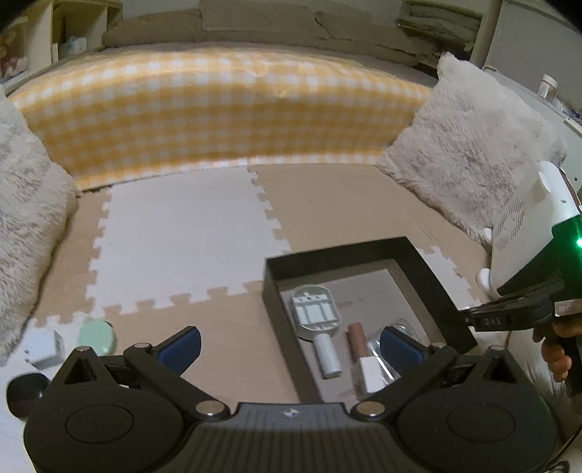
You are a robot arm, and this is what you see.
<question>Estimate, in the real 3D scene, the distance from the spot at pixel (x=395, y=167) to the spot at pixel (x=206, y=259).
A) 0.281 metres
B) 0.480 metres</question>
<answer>B)</answer>
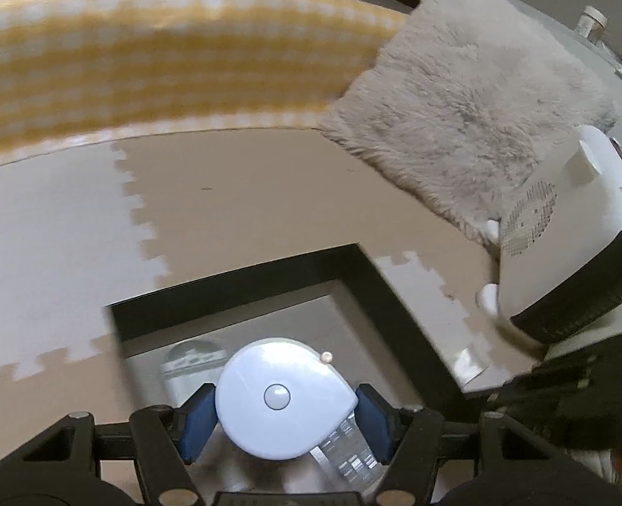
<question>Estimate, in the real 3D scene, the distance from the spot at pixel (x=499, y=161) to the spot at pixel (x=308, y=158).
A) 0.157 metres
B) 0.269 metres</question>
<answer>B)</answer>
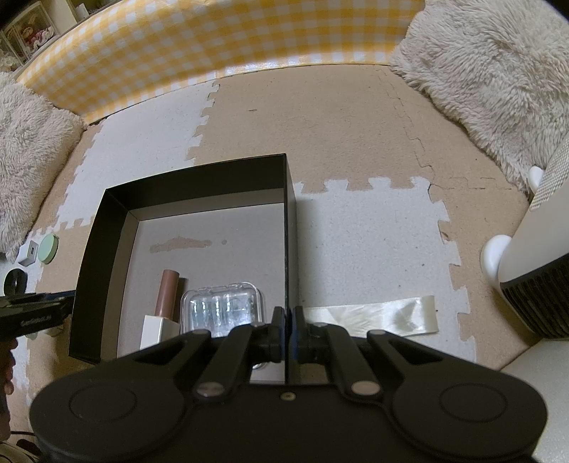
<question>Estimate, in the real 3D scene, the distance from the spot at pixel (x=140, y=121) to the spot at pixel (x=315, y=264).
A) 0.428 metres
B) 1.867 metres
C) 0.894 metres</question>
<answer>A)</answer>
